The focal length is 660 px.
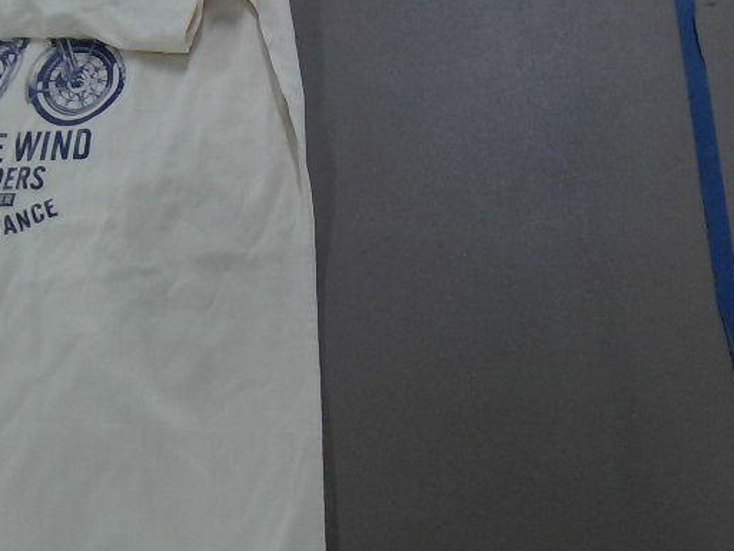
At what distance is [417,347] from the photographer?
286 millimetres

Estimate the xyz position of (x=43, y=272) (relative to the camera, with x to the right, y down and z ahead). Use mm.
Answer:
(-151, -1, 304)

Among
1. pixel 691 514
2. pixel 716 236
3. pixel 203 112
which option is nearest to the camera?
pixel 691 514

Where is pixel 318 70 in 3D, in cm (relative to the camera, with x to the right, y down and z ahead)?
(-2.4, -10.2, 33.4)

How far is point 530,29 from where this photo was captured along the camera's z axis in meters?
0.335

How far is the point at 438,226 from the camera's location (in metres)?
0.304

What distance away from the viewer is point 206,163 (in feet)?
1.052

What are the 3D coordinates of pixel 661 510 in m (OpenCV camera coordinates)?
(0.116, 0.092, 0.261)

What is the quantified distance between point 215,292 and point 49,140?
117 mm

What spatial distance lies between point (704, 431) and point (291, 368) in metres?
0.172

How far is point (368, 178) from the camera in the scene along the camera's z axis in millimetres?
314

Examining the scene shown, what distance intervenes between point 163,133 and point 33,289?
97 millimetres

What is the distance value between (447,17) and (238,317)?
0.183 meters

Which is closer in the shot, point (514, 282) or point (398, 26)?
point (514, 282)

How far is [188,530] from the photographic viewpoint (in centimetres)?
26.5

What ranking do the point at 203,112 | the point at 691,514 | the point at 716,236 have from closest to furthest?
the point at 691,514
the point at 716,236
the point at 203,112

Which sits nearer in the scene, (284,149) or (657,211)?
(657,211)

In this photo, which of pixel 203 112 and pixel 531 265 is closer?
pixel 531 265

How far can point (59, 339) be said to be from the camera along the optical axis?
0.964 ft

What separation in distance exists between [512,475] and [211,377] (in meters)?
0.134

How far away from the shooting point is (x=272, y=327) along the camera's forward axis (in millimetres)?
292

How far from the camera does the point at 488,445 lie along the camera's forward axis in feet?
0.892

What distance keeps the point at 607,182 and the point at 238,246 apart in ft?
0.562
